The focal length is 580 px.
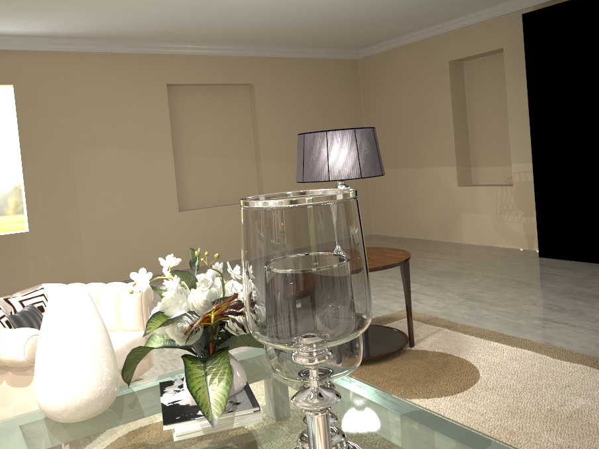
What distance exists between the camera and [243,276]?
1156 millimetres

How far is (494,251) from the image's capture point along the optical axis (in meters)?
5.65

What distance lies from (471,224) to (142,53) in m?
3.82

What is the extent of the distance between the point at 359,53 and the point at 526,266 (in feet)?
11.8

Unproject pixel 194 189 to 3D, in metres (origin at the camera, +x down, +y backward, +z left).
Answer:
(-0.38, -6.37, 1.14)

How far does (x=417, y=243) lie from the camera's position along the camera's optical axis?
650cm

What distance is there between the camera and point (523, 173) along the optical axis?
5.52 metres

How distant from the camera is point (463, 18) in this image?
5784mm

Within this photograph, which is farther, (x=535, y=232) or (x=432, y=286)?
(x=535, y=232)

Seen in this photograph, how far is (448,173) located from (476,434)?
2648 millimetres

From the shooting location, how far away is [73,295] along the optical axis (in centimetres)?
194

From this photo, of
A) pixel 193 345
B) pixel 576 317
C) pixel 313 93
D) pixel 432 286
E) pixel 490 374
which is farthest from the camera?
pixel 313 93

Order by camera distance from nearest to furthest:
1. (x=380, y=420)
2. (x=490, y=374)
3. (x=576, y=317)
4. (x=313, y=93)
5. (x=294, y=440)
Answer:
(x=490, y=374), (x=576, y=317), (x=380, y=420), (x=294, y=440), (x=313, y=93)

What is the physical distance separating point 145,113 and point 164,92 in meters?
0.30

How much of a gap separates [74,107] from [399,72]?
11.7 feet

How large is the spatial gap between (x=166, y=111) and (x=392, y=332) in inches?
148

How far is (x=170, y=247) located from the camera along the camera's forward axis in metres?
6.11

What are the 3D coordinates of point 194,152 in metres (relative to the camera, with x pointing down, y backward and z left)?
(-0.78, -6.34, 1.14)

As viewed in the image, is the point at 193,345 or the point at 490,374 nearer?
the point at 193,345

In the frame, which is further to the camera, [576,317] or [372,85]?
[372,85]

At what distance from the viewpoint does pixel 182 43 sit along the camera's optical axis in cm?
602

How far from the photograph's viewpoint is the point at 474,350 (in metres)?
3.03

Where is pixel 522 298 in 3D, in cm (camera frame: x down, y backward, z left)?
(49, -394, -148)
